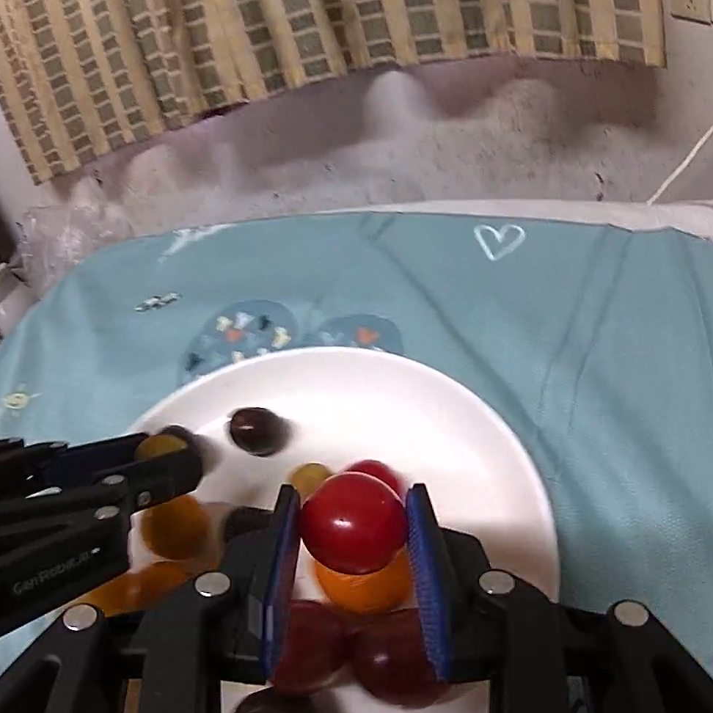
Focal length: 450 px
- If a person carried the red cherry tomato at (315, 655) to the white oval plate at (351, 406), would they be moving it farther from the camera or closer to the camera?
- farther
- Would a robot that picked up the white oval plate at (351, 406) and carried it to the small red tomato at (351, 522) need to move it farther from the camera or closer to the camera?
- closer
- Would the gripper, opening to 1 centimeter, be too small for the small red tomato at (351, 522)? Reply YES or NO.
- YES
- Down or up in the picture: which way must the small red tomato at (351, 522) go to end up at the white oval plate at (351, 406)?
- up
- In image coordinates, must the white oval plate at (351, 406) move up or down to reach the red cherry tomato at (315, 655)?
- down
